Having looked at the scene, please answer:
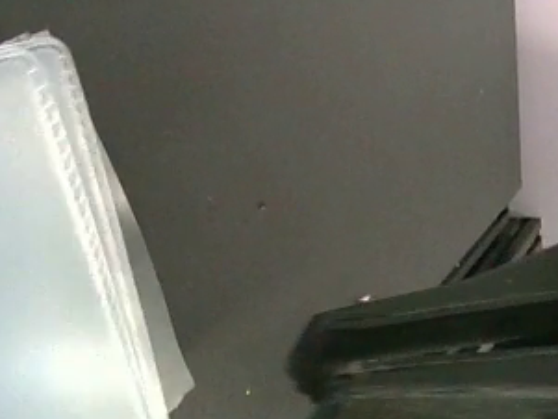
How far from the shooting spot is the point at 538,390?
0.122 metres

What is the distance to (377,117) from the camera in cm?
33.0

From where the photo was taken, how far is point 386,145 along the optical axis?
342 millimetres

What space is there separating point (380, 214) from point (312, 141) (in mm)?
75

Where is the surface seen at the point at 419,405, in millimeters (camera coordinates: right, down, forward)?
(23, 33, 122)

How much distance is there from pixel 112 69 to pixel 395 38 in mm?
201

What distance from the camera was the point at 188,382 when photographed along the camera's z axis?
0.670 feet

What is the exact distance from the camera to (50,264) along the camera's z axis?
0.126 metres

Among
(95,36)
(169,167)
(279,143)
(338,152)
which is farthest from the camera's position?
(338,152)

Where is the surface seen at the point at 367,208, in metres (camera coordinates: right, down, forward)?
(0.038, 0.000, 0.322)

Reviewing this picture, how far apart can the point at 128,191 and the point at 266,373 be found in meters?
0.093

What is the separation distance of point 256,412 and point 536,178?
0.500 m

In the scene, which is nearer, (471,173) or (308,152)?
(308,152)

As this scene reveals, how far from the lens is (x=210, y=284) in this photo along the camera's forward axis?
0.215m

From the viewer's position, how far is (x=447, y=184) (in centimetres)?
42.6

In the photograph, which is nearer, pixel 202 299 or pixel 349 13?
pixel 202 299

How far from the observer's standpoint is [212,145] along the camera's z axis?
21.7 centimetres

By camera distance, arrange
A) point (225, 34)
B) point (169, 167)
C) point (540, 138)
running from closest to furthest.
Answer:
1. point (169, 167)
2. point (225, 34)
3. point (540, 138)

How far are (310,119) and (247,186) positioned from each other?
51mm

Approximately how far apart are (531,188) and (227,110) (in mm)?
510

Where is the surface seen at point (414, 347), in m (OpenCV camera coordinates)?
(0.026, 0.027, 0.142)

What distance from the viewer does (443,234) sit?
0.424 metres

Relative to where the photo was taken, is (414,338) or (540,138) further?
(540,138)
